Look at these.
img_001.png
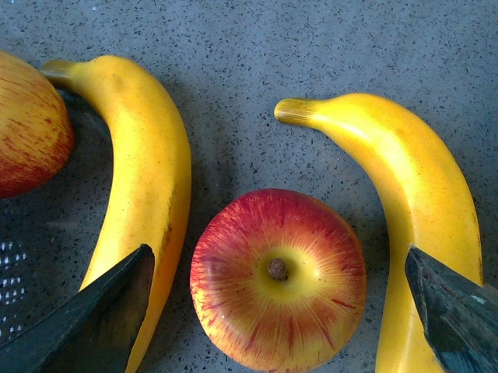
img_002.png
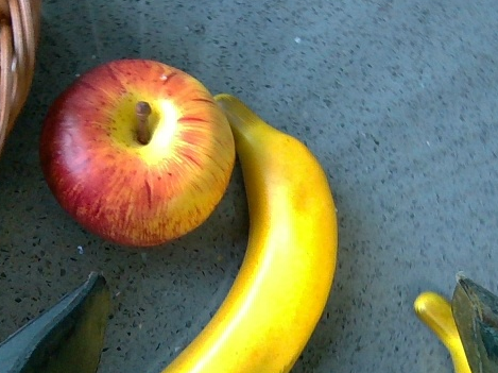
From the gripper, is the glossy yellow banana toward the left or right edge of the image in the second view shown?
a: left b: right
b

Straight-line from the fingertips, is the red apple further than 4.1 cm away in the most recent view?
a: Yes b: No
a

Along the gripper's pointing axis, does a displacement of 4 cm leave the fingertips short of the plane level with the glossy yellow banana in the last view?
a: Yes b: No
a

